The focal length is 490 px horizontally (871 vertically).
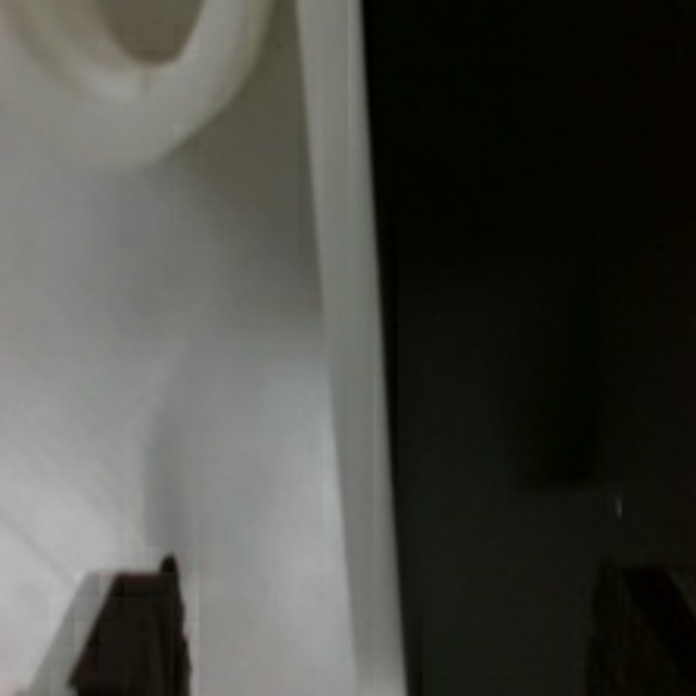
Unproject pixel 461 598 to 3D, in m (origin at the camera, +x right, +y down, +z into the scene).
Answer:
(0.021, 0.028, 0.096)

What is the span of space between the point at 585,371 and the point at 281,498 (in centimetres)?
6.1

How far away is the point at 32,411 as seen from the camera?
0.10m

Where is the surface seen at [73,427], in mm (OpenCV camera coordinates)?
(-54, 9, 95)

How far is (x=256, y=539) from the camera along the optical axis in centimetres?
10.1

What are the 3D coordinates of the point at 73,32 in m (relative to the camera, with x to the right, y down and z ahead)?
(-0.045, -0.028, 0.080)

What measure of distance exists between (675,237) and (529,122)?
1.23 inches

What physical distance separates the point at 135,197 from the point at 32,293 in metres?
0.02

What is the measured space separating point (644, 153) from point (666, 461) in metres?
0.04

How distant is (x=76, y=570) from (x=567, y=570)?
0.10m

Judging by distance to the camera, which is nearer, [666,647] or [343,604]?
[666,647]

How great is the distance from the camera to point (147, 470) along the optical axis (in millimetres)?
97

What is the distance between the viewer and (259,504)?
0.326 feet

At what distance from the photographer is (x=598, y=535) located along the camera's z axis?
9.0 centimetres

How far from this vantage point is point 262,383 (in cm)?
9.4

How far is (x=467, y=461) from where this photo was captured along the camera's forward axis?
0.09m

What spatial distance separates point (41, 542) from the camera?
0.328ft

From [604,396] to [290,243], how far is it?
0.206 feet

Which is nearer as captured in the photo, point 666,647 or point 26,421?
point 666,647

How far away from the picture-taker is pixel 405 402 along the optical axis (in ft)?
0.27
